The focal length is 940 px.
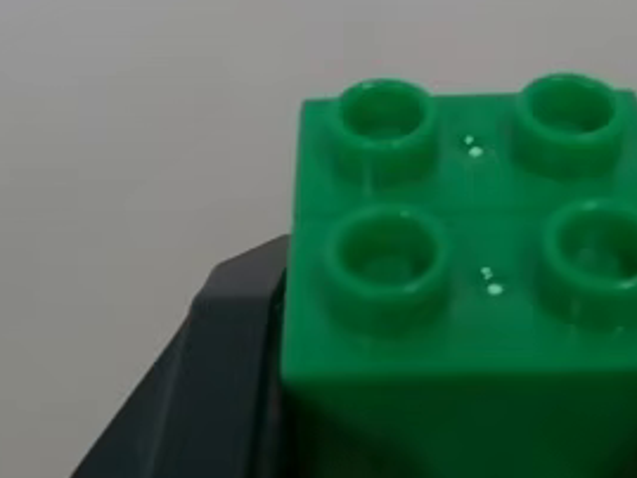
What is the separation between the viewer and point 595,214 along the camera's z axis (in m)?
0.070

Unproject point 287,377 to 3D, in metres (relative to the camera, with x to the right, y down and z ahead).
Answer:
(-0.002, 0.010, 0.067)

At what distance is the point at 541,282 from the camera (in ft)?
0.225

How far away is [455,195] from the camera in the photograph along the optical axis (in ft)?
0.252

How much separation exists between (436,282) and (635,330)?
15 millimetres

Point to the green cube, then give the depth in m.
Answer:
[488,356], 0.066 m

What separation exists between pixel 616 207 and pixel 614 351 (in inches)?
0.45

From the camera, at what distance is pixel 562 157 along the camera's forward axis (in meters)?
0.075

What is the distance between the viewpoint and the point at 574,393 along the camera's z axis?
66 millimetres

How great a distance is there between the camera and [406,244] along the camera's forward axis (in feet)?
0.237

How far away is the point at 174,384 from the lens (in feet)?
0.219

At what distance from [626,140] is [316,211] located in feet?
0.090

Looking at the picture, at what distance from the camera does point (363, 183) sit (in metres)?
0.077

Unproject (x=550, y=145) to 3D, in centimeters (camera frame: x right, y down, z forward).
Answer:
(1.9, -0.8, 7.5)
